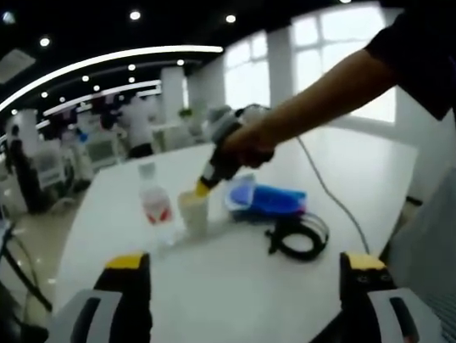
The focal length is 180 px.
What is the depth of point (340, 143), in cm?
113.9
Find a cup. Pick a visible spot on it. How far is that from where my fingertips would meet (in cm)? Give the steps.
Where the fingertips would meet: at (238, 249), depth ≈ 12.4 cm
Cup: at (193, 205), depth ≈ 33.1 cm
Forward = object depth - fingertip depth = 33.1 - 12.4 = 20.7 cm
Right of the fingertips ≈ -8.9 cm
Down from the fingertips ≈ -0.1 cm
Total distance = sqrt(forward^2 + right^2 + down^2) = sqrt(20.7^2 + (-8.9)^2 + (-0.1)^2) = 22.5 cm
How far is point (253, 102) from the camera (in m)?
3.805
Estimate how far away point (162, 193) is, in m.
0.306
